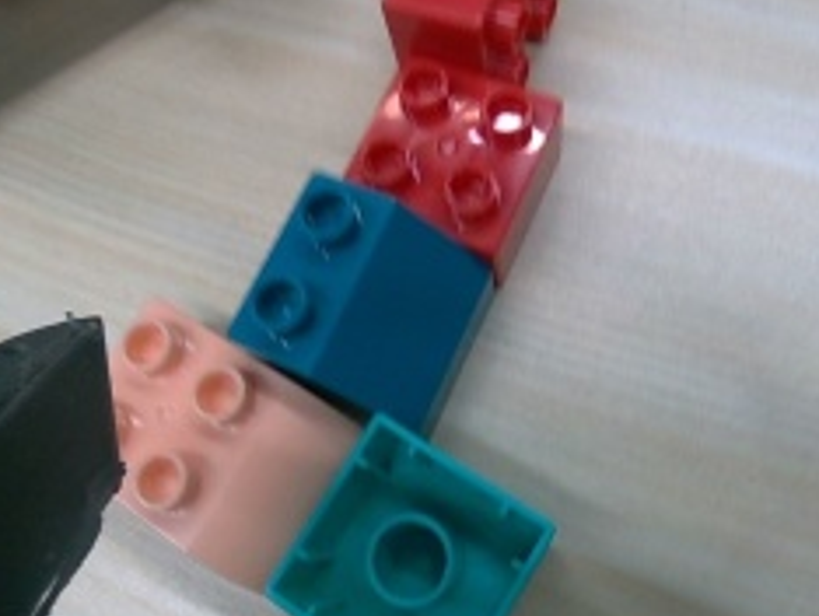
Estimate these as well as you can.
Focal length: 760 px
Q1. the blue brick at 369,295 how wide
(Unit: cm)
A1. Approx. 3.6 cm

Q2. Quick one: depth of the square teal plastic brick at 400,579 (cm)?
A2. Approx. 11.5 cm

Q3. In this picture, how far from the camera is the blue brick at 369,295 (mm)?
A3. Approx. 121 mm

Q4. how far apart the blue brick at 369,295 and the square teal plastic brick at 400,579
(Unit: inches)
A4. Approx. 1.7 in

